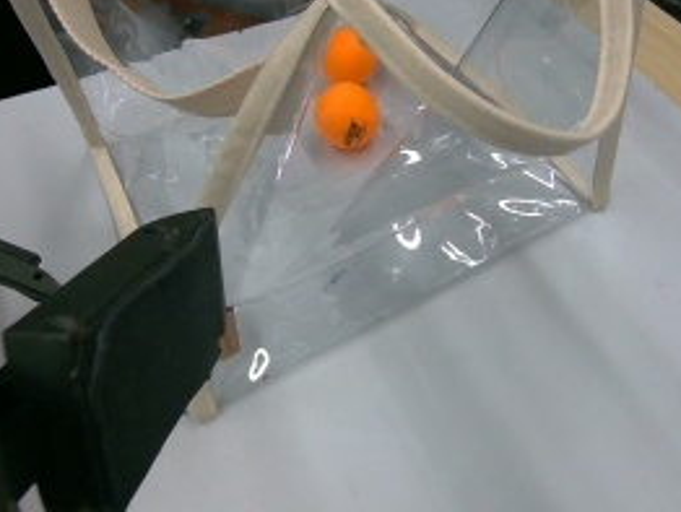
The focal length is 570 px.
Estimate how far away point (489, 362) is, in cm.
28.1
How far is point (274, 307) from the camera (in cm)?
29.7
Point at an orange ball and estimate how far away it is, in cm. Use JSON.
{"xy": [346, 113], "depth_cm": 34.1}
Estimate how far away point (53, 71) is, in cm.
29.7
